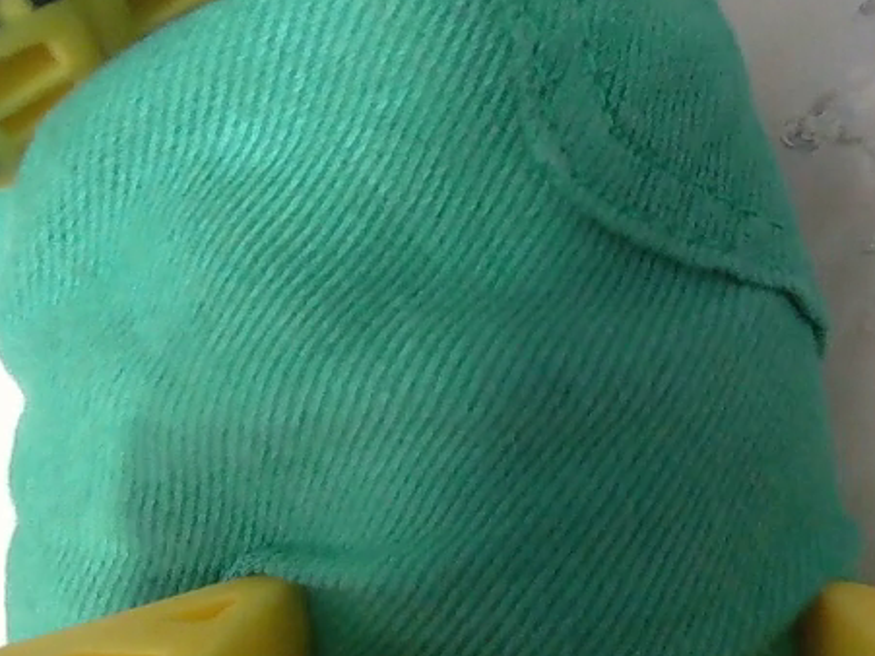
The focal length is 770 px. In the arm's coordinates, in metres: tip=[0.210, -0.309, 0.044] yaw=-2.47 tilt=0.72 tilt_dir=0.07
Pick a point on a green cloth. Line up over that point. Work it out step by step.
Green cloth: pixel (396, 294)
Spot straight below the gripper: (556, 613)
Gap right in the image ≈ -0.006 m
Gap up in the image ≈ 0.039 m
Image right, in the arm's axes = (cos(yaw), sin(yaw)) = (cos(-2.47), sin(-2.47)) = (-0.783, -0.622)
Image up, in the arm's axes = (-sin(yaw), cos(yaw)) = (0.622, -0.783)
Move = gap right · image right + gap up · image up = -0.006 · (-0.783, -0.622) + 0.039 · (0.622, -0.783) = (0.029, -0.027) m
New position = tip + move = (0.210, -0.309) + (0.029, -0.027) = (0.239, -0.336) m
Distance to move = √(0.029² + (-0.027)²) = 0.040 m
Lined up before moving (within 0.02 m)? 0.040 ≥ 0.02, so no
